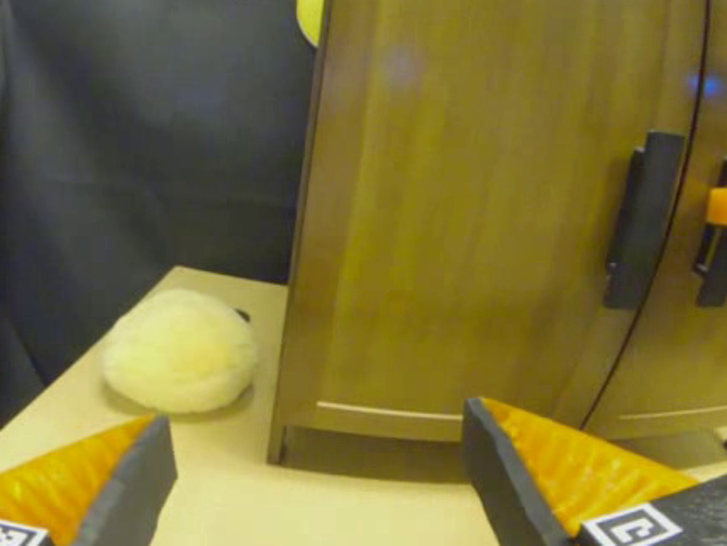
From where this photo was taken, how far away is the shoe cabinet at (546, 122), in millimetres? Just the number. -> 369
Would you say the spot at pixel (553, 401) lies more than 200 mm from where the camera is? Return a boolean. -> true
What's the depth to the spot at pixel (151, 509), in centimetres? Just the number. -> 13.3
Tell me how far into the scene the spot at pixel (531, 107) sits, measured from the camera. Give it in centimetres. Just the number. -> 36.4
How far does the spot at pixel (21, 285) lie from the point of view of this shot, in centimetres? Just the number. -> 105.6
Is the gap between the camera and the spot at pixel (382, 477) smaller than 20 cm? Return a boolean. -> false
